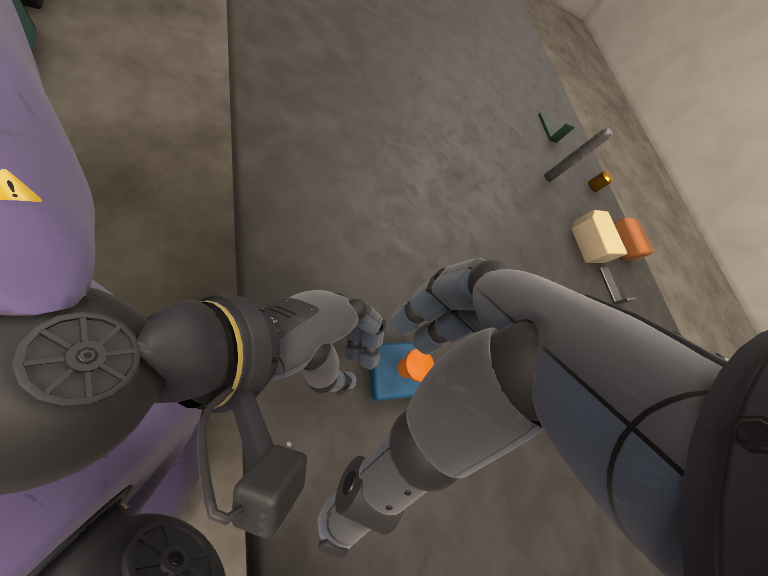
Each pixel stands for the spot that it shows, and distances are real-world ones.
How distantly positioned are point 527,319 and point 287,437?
285mm

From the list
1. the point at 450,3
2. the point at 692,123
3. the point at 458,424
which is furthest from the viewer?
the point at 692,123

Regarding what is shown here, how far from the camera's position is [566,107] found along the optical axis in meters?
0.829

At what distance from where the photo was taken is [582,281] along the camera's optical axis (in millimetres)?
573

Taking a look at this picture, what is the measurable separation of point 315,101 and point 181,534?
0.524m

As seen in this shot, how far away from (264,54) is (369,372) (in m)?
0.491

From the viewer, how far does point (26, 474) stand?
0.284 ft

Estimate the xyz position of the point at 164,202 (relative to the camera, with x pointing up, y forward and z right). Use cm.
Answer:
(31.4, 107.3, -80.6)

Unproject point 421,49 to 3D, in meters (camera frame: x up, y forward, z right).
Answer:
(0.510, 0.625, 0.080)

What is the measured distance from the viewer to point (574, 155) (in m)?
0.590

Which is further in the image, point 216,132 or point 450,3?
point 216,132

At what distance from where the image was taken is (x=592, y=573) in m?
0.368

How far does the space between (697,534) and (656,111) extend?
5.092 metres

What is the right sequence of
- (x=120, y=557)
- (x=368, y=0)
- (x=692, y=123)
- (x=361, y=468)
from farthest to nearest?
1. (x=692, y=123)
2. (x=368, y=0)
3. (x=120, y=557)
4. (x=361, y=468)

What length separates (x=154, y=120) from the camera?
1162mm

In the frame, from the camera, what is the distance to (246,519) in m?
0.103

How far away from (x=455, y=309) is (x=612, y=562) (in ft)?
1.640

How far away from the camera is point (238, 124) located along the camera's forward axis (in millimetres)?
385

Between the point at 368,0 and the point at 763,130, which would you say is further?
the point at 763,130

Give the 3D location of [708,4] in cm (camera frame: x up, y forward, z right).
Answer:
(293.2, 302.3, 335.6)

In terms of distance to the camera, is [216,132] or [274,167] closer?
[274,167]

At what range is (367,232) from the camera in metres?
0.407

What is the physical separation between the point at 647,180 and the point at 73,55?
4.371m
